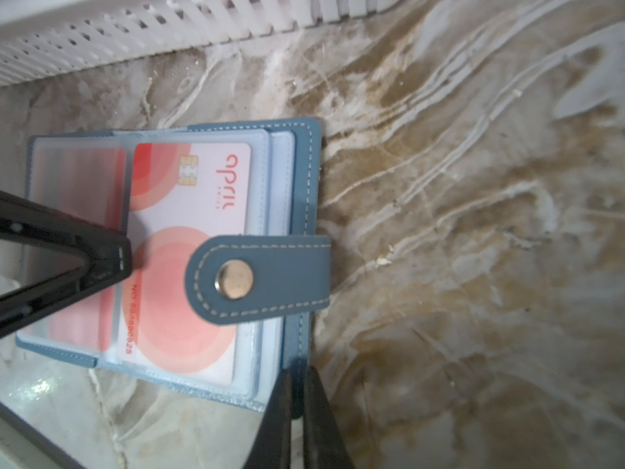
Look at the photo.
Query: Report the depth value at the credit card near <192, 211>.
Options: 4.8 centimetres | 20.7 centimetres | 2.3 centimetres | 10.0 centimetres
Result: 10.0 centimetres
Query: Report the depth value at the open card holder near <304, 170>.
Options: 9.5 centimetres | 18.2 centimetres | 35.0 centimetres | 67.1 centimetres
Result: 9.5 centimetres
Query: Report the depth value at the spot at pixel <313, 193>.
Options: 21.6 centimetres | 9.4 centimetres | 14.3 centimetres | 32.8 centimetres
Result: 9.4 centimetres
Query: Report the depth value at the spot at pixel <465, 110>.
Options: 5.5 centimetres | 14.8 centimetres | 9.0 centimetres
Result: 9.0 centimetres
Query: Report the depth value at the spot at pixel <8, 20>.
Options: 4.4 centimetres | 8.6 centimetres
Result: 8.6 centimetres
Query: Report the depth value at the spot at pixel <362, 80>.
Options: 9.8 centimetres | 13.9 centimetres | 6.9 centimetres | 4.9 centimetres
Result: 9.8 centimetres
